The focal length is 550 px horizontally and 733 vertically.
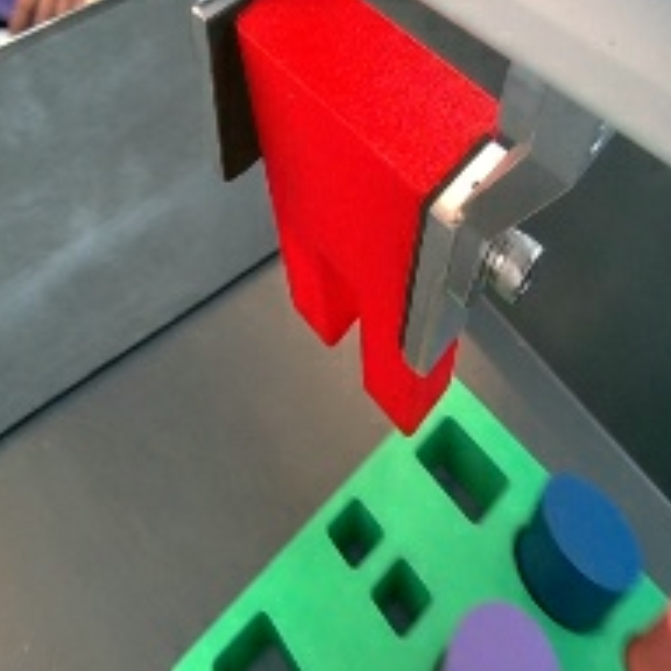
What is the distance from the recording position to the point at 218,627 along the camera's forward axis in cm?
30.7

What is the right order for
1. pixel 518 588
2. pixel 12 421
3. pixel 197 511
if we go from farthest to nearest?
1. pixel 12 421
2. pixel 197 511
3. pixel 518 588

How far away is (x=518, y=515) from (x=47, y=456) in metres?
0.349

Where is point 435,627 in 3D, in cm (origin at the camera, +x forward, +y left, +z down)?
(30.6, -5.5, 12.2)

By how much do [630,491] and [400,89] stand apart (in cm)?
35.6

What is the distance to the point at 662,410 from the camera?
0.377 meters

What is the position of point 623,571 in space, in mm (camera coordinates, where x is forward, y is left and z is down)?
(269, -139, 86)

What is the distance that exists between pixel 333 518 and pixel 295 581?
0.038 meters

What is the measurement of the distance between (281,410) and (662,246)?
0.273m

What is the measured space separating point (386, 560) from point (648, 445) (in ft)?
0.672

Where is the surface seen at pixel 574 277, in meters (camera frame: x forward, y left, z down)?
(0.402, -0.172, -0.031)

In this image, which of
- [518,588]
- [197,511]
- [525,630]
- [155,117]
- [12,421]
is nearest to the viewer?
[525,630]

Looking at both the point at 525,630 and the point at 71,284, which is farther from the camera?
the point at 71,284

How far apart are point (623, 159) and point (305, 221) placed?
0.871 feet

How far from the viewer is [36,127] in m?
0.435

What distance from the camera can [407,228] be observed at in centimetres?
12.3

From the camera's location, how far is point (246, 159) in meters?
0.168

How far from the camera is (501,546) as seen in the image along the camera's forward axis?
1.076 feet

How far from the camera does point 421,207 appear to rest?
11.6cm

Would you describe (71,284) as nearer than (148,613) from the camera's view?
No

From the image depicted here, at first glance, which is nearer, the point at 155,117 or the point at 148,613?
the point at 148,613

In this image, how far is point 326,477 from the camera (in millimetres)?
404

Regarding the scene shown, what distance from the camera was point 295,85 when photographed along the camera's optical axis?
131 millimetres
